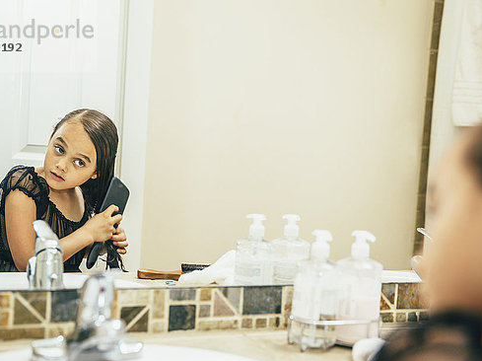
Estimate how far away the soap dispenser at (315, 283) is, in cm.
99.7
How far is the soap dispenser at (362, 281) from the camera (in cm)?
105.4
